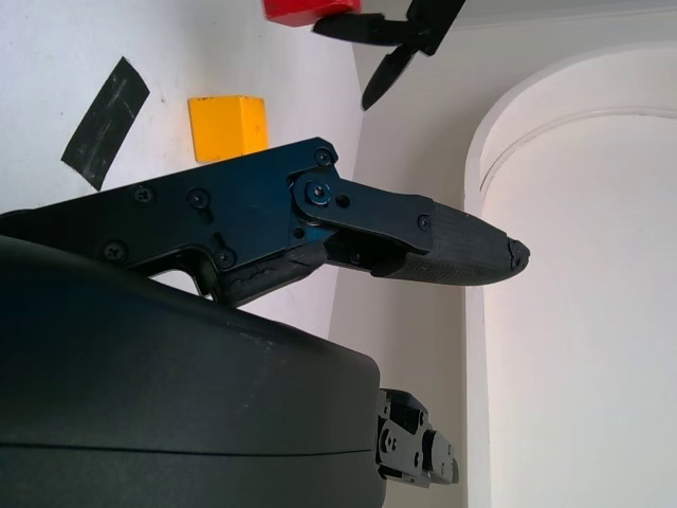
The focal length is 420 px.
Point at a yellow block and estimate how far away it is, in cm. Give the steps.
Pixel: (229, 126)
Opposite edges: (193, 130), (265, 123)
Size in pixels = √((265 - 193)² + (130 - 123)²) = 72 px
Actual size ≈ 5.8 cm
Distance = focal length × actual size / size in pixels = 420 × 5.8 / 72 = 33.8 cm
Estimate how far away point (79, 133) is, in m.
0.220
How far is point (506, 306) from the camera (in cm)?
61.9
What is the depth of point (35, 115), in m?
0.197
